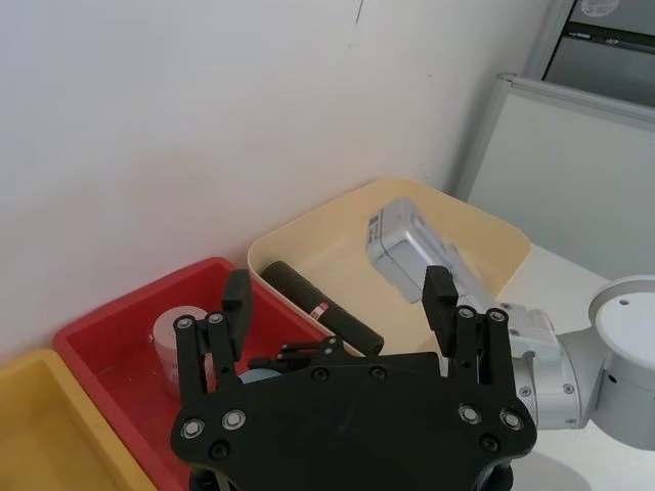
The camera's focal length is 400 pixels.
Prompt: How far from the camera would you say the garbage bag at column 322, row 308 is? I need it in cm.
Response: Roughly 46.1 centimeters.

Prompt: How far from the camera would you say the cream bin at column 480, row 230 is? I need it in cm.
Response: Roughly 65.7 centimeters.

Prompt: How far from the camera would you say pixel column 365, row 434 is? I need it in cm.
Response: Roughly 10.5 centimeters.

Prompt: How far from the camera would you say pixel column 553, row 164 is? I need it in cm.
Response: Roughly 80.9 centimeters.

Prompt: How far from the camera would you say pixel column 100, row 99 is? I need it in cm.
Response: Roughly 29.5 centimeters.

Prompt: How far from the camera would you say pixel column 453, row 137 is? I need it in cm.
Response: Roughly 98.4 centimeters.

